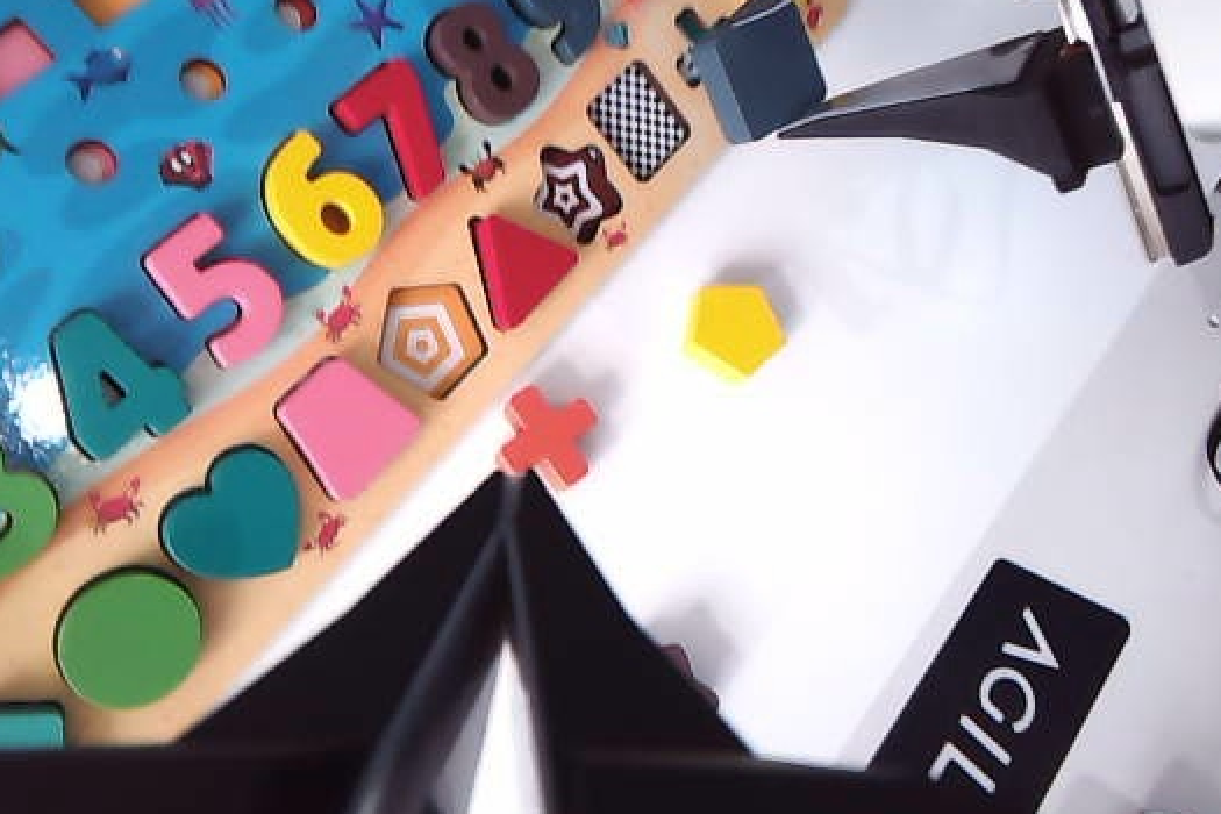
Is the yellow pentagon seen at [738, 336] more than 2 cm wide from edge to edge? Return JSON. -> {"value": true}
In image coordinates, is the red cross block seen at [545, 445] located right or left of the heart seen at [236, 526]? Return JSON. -> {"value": "right"}
Seen from the wrist camera, is moving the heart toward the yellow pentagon a move to the right or to the left? Return JSON. -> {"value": "right"}
Is the heart narrow enough for a parallel gripper with a 8 cm stroke? Return JSON. -> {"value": true}
If the yellow pentagon were slid to the heart, which way would it move in the image, down or up? Return JSON. -> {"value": "down"}
